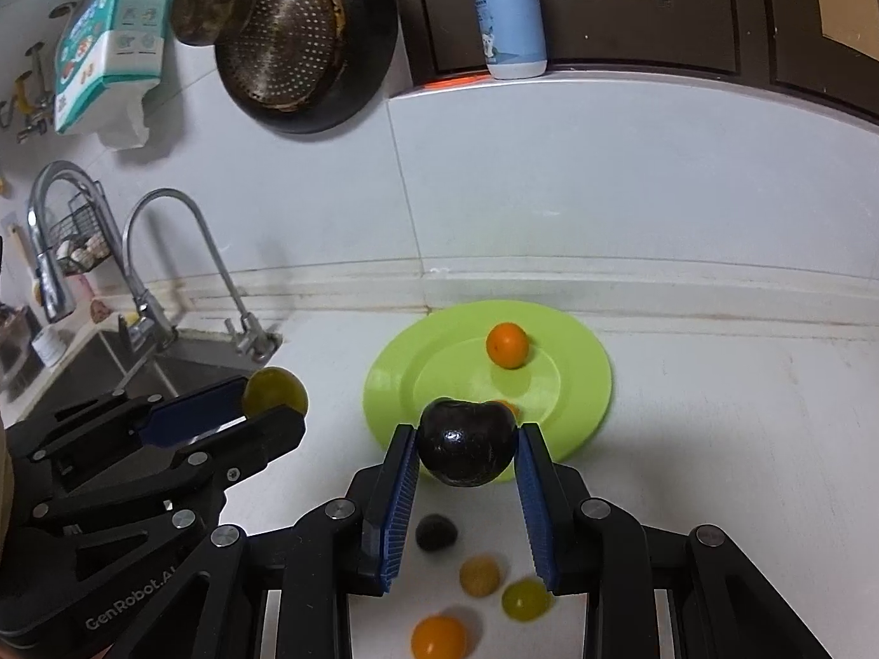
(1) Tapping the orange @ (508, 347) on its left side as the camera sees it: will that move the orange @ (508, 347) away from the tap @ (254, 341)?
Solution: Yes
(2) Panning which way, right or left, would be sensible if you want the tap centred in the shot?
Solution: Left
